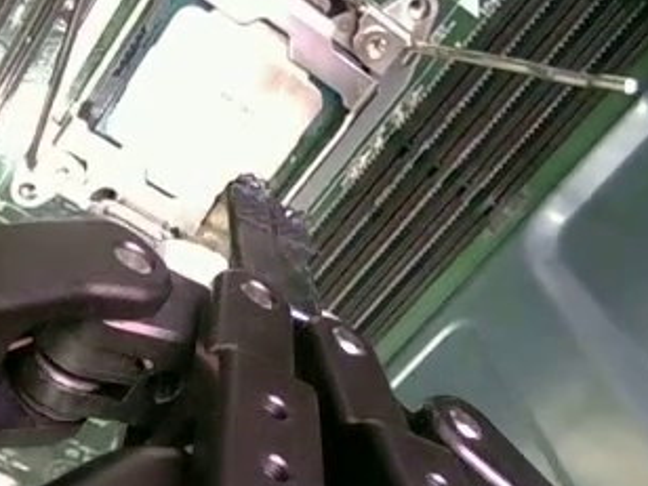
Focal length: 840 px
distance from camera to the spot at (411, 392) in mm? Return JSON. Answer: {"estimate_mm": 248}
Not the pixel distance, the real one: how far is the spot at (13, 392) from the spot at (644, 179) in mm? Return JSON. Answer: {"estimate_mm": 174}
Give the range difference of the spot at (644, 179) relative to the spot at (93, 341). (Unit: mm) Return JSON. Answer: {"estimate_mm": 122}
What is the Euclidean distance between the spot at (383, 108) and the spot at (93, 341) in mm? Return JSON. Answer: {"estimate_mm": 134}
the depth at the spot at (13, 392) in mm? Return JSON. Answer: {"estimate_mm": 103}
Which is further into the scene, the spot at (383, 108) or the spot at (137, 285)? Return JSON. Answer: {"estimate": "spot at (383, 108)"}
